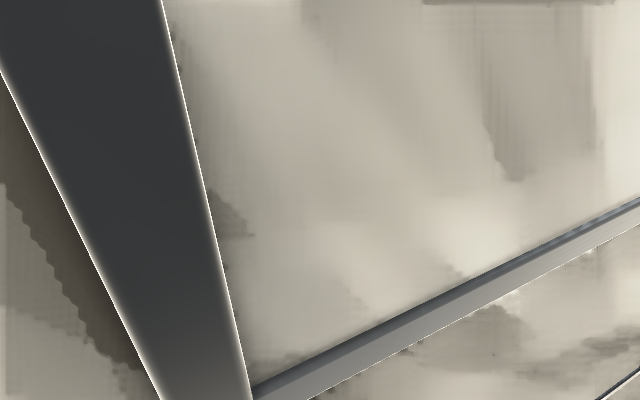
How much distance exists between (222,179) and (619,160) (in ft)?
0.768

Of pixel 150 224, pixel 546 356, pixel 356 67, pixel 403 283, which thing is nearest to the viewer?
pixel 150 224

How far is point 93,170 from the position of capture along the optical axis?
0.085m

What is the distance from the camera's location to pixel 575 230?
0.850 ft

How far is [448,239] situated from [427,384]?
13.8 cm

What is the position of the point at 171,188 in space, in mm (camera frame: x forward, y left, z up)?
(96, 34, 3)

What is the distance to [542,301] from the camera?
0.304 meters

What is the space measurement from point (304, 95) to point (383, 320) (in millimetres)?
131

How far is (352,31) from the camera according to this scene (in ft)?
0.373

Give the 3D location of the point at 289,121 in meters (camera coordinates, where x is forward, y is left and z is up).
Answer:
(0.119, 0.009, 0.023)

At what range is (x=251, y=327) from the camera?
16.0 cm

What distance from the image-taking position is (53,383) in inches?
5.06

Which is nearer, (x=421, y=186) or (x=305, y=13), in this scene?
(x=305, y=13)

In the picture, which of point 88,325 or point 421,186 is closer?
point 88,325

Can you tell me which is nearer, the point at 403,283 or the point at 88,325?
the point at 88,325

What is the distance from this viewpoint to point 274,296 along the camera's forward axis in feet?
0.515

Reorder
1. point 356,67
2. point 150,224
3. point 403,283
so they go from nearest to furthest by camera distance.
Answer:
point 150,224
point 356,67
point 403,283

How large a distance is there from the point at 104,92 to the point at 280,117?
0.160 feet

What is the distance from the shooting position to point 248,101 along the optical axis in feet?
0.361

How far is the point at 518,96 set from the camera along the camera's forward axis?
0.163m

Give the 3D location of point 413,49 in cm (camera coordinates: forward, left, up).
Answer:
(12.7, -2.8, 4.6)

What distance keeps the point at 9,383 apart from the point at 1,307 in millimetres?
30

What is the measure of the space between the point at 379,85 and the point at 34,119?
9.0cm
